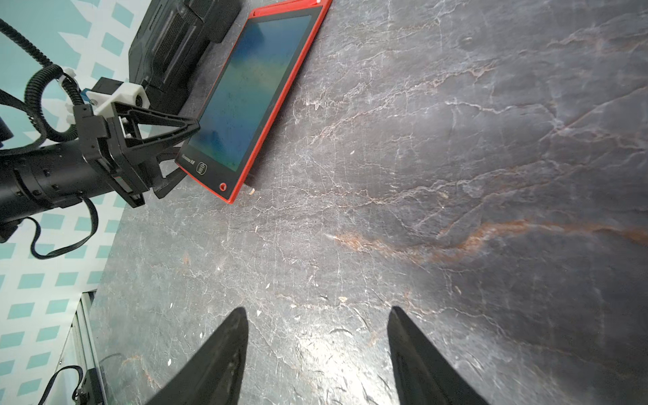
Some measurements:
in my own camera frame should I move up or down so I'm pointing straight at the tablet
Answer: up
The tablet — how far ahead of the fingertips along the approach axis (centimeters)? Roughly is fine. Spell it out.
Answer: twenty-three centimetres
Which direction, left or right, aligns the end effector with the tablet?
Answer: left
